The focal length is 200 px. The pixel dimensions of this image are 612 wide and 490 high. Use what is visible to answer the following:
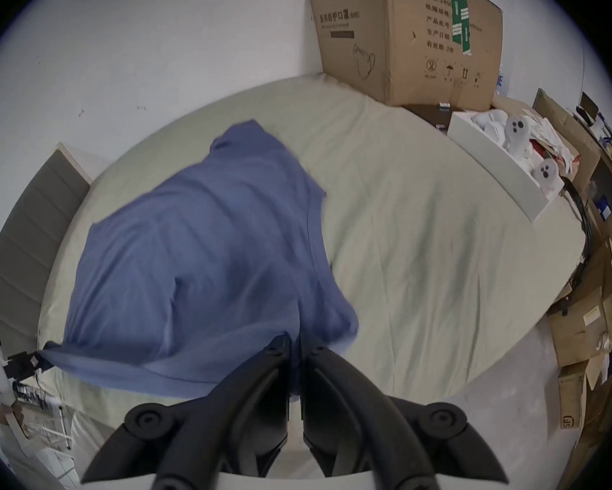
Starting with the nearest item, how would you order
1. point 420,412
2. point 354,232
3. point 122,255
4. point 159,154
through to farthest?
point 420,412
point 354,232
point 122,255
point 159,154

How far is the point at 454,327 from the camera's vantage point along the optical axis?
0.18 metres

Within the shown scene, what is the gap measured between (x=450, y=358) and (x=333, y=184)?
0.28 meters

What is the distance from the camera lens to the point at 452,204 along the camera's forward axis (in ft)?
0.86

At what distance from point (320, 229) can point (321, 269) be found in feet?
0.19

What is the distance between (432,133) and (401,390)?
1.654 feet

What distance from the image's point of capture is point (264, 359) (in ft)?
0.26

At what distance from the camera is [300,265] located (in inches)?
9.48

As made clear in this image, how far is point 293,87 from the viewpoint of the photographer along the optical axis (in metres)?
0.65

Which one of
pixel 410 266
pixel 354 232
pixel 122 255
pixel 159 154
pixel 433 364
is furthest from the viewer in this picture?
pixel 159 154

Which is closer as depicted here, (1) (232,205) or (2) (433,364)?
(2) (433,364)

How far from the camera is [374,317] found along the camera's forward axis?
0.20 metres

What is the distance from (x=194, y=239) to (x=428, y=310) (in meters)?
0.34

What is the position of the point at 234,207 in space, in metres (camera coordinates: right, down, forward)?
(-0.113, -0.060, 0.306)

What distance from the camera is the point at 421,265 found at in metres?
0.22

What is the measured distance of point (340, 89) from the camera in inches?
22.56

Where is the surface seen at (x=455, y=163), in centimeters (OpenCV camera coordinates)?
(29.7, -16.3, 31.4)

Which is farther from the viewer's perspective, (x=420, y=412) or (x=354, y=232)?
(x=354, y=232)

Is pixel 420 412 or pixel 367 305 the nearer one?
pixel 420 412

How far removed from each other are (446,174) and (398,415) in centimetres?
38.7

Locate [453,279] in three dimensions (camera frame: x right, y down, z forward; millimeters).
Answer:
(181, 39, 206)

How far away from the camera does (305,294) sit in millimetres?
219

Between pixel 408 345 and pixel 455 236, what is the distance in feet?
0.53
